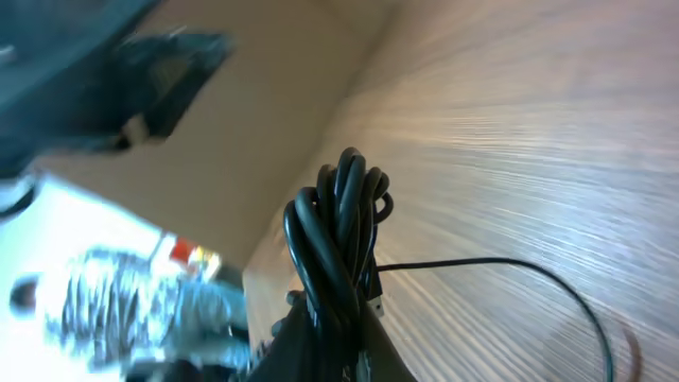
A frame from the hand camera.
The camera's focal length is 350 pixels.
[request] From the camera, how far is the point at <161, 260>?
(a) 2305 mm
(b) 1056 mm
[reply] a
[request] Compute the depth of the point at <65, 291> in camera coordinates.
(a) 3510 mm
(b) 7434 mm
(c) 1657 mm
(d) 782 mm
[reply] c
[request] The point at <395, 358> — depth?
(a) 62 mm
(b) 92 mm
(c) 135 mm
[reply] a
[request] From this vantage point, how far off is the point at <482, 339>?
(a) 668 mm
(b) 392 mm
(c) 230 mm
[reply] c
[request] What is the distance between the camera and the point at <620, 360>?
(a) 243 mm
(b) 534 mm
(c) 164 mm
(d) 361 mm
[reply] c
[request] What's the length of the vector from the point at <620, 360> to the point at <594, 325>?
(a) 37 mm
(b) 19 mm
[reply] b
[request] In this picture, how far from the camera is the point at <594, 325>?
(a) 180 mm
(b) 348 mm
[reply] a
